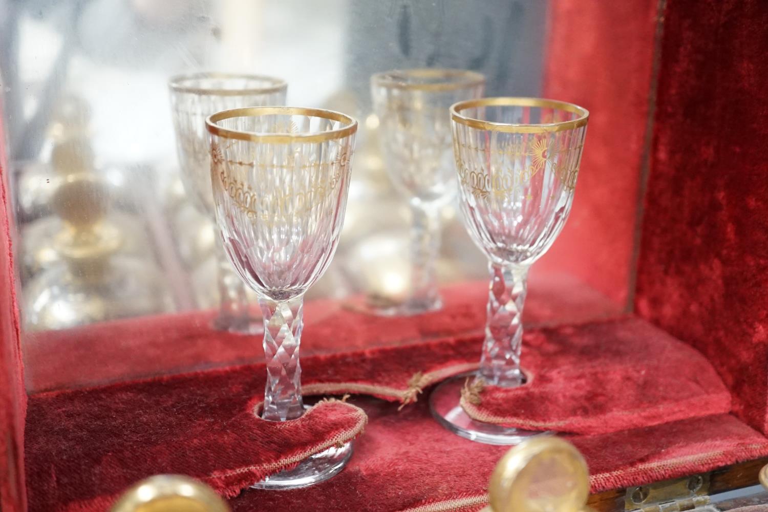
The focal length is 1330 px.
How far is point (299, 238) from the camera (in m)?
0.44
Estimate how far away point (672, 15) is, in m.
0.52
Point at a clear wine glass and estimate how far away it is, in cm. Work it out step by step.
Location: (282, 236)
Edges: (276, 107), (295, 484)
Size in pixels = √((295 - 276)² + (484 - 107)²) = 377 px
Real size ≈ 12.5 cm
Distance from the camera = focal length · real size / size in pixels = 1330 · 12.5 / 377 = 44.1 cm
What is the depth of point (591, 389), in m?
0.50
